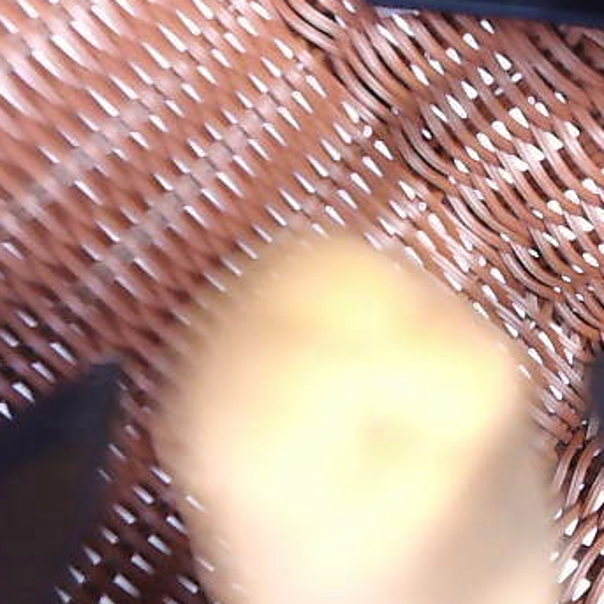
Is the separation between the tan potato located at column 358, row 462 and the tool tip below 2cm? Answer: Nope.
